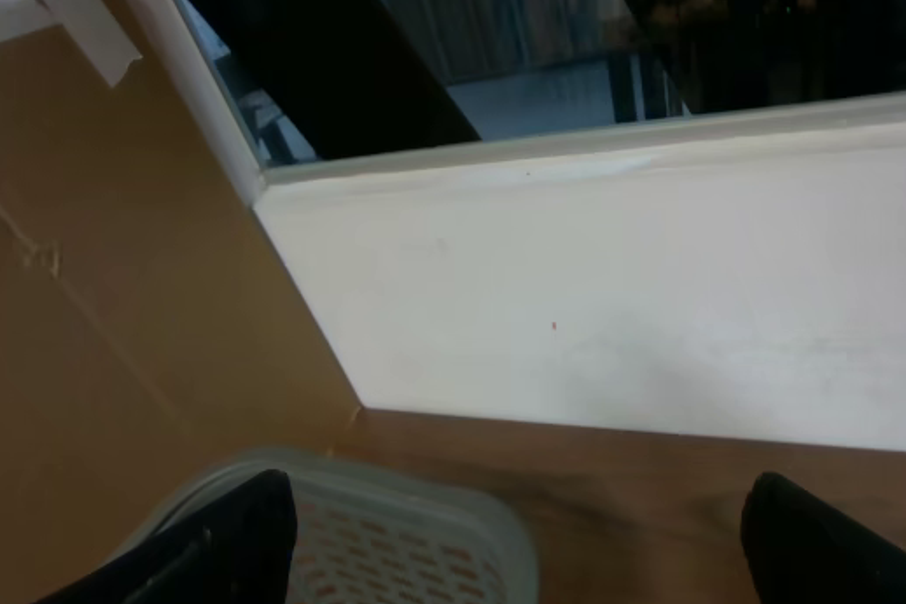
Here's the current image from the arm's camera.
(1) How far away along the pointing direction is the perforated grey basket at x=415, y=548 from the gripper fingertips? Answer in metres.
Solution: 0.213 metres.
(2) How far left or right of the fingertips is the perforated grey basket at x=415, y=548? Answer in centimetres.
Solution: 7.1 centimetres left to line up with the perforated grey basket at x=415, y=548.
